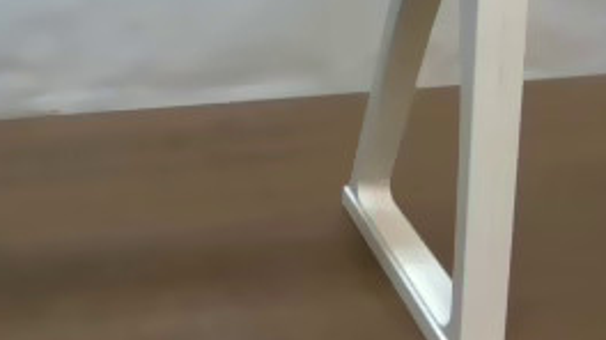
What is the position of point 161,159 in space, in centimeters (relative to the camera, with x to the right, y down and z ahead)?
(-10.4, -0.8, 54.5)

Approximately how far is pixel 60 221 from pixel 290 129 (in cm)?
20.9

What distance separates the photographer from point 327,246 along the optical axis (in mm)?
457

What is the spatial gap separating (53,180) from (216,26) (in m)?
0.20

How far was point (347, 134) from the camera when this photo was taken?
59.7 cm

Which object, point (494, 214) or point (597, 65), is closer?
point (494, 214)

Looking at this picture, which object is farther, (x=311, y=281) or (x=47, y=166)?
(x=47, y=166)

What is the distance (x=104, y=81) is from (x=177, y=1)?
8.8 cm

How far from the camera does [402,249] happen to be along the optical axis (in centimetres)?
43.2

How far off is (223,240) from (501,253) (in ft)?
0.55

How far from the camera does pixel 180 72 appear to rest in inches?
24.56

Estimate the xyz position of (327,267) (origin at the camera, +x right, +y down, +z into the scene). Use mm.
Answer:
(12, 56, 438)

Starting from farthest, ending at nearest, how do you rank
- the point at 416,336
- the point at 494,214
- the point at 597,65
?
the point at 597,65 > the point at 416,336 > the point at 494,214

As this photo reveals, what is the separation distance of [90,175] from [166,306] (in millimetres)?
159

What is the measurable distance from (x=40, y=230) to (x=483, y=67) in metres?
0.27

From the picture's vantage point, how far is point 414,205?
0.51m

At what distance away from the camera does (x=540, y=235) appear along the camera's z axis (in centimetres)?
48.5

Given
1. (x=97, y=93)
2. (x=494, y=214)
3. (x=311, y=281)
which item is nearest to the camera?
(x=494, y=214)

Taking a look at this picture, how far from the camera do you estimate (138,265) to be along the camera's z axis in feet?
1.40

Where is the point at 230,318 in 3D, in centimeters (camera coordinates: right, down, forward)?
(-3.8, 7.7, 39.0)

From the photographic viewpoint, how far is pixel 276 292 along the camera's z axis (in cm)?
41.2

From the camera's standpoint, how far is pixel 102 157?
540 millimetres

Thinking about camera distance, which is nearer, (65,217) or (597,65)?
(65,217)
